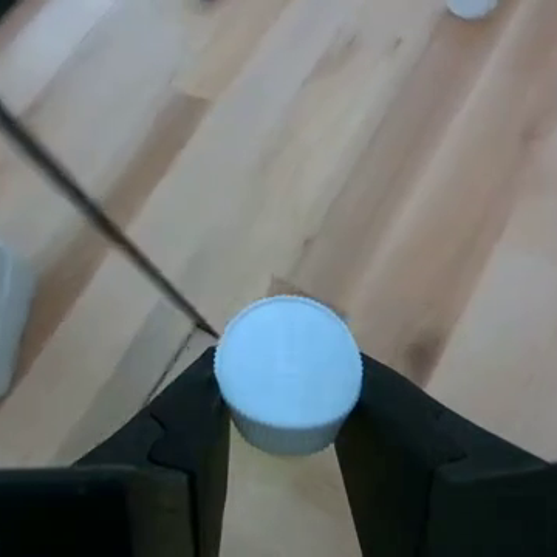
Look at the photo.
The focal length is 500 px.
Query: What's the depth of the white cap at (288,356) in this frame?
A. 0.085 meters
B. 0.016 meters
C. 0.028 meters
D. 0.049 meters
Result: A.
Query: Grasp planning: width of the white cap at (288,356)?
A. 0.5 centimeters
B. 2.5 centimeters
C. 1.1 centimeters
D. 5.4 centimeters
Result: B.
